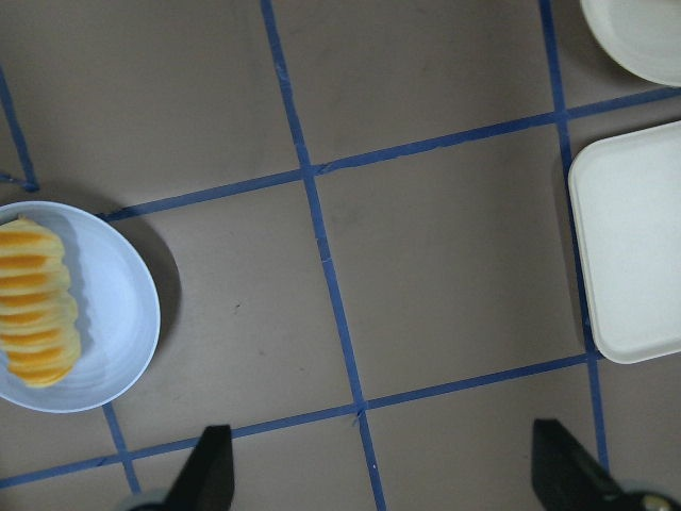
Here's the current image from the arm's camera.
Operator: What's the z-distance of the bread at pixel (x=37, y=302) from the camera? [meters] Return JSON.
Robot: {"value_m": 0.431}
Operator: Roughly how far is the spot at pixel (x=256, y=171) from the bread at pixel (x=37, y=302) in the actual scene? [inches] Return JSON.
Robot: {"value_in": 8.8}
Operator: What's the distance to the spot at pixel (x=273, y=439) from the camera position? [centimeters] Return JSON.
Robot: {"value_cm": 50.8}
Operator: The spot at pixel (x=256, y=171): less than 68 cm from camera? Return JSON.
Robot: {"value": true}
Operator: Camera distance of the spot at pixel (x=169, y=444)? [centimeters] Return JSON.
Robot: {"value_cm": 50.7}
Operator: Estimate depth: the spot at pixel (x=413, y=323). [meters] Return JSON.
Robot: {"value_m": 0.487}
